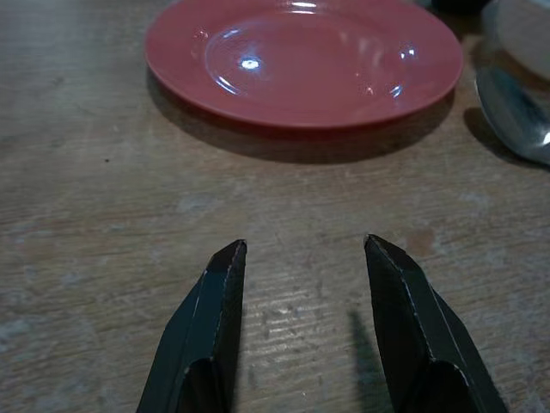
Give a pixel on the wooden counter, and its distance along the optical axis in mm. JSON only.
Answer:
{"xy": [103, 215], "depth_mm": 152}

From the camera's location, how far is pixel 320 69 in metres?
0.228

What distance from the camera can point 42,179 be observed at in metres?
0.166

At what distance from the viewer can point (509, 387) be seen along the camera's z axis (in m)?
0.111

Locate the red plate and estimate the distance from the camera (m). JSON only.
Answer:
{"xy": [302, 59], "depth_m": 0.235}

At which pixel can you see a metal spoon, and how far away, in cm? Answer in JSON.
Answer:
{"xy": [516, 115], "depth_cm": 18.0}

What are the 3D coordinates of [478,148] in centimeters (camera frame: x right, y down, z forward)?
(10.8, -3.1, 18.7)

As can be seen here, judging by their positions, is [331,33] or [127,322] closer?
[127,322]

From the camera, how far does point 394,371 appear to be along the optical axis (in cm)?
8.0

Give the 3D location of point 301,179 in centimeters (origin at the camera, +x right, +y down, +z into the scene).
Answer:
(1.1, -1.3, 16.9)

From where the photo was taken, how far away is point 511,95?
0.184 m

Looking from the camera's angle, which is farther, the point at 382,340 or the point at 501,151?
the point at 501,151

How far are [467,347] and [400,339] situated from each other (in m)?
0.014

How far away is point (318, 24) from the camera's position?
0.261 m

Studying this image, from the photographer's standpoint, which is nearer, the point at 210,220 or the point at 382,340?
the point at 382,340

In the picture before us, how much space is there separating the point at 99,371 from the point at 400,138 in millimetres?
172

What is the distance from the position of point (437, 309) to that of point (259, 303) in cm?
7.0

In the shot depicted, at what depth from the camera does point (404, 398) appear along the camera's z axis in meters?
0.074

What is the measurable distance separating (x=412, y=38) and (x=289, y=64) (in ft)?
0.283

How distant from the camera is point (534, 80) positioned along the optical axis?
22.5cm
